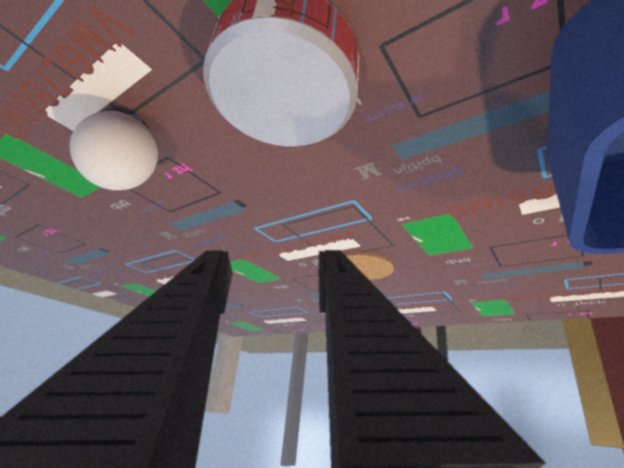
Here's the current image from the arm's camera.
Question: Which way should I jog the tool to line it up with the ball, left or right?
Answer: left

Question: Which way should I jog the tool to line it up with the coaster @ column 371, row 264, left or right?
Answer: right

Question: Which way should I jog the tool to line it up with point column 315, row 115, left or right?
Answer: right

Question: Which way should I jog the tool to line it up with point column 197, row 103, left or right?
Answer: left

Question: Which way should I jog the tool to line it up with point column 135, row 116, left or right?
Answer: left

Question: would 60 millimeters of forward travel leave the gripper short of the can
Reply YES or NO.
Answer: YES

Question: What's the approach distance from the fingertips to the coaster? Measure in mm. Digits only.
Answer: 245

